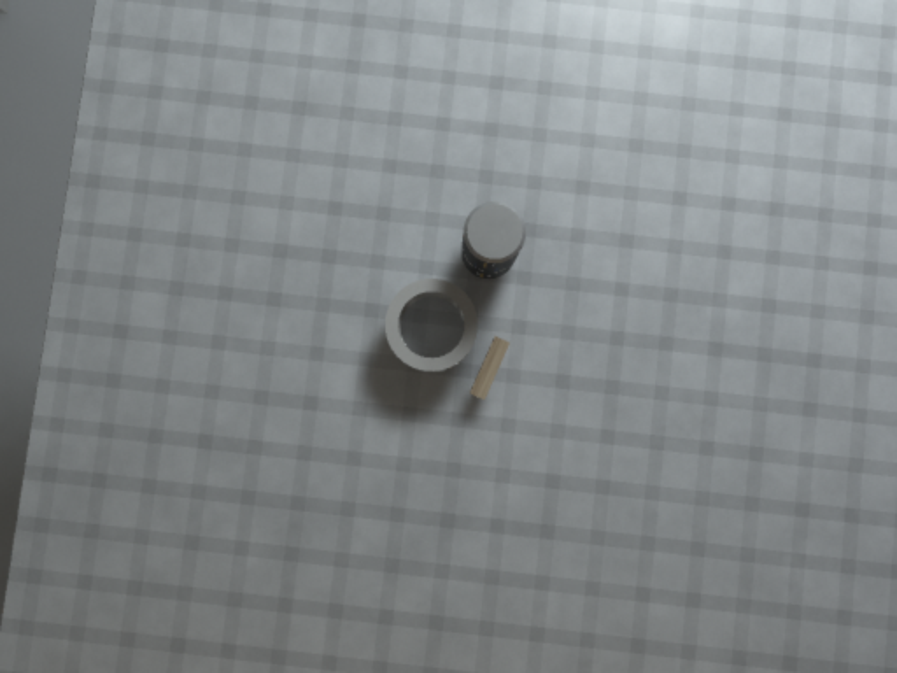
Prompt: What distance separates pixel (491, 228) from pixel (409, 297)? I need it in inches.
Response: Roughly 5.2 inches

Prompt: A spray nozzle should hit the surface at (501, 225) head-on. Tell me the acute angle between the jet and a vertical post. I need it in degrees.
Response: Roughly 0°

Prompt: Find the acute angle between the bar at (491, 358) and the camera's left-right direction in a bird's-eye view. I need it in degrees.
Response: Roughly 66°

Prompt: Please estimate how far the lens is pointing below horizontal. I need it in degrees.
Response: Roughly 86°

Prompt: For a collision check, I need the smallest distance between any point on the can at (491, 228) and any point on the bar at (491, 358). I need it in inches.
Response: Roughly 2.8 inches

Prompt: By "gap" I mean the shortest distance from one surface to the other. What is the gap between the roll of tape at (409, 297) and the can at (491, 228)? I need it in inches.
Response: Roughly 1.1 inches

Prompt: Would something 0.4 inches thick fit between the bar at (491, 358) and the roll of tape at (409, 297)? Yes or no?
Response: Yes

